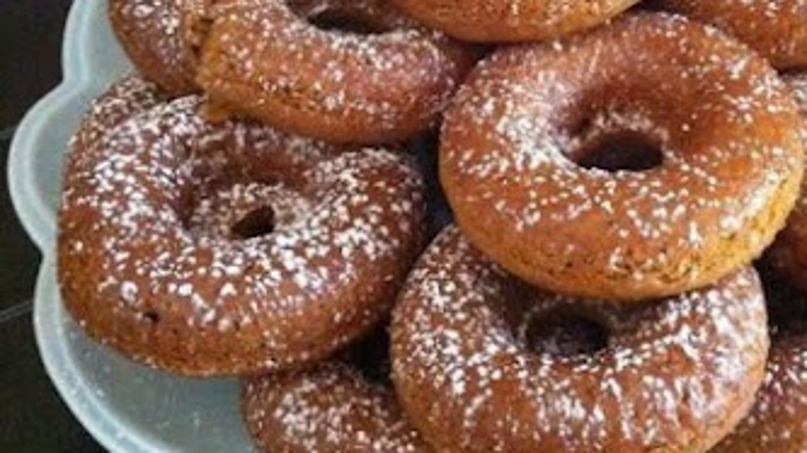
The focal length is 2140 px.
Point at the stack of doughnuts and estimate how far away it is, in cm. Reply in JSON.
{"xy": [568, 112], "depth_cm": 49.3}
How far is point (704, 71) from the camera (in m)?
0.488
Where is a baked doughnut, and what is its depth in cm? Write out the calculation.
Pixel: (570, 371)
Edge pixels: (396, 357), (754, 386)
Span in the image = √((754 − 396)² + (386 − 357)²) = 359 px
True span ≈ 7.8 cm
Depth = focal length × true span ÷ span in the image = 2140 × 7.8 ÷ 359 = 46.5 cm
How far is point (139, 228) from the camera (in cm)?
48.8
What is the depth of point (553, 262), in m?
0.461
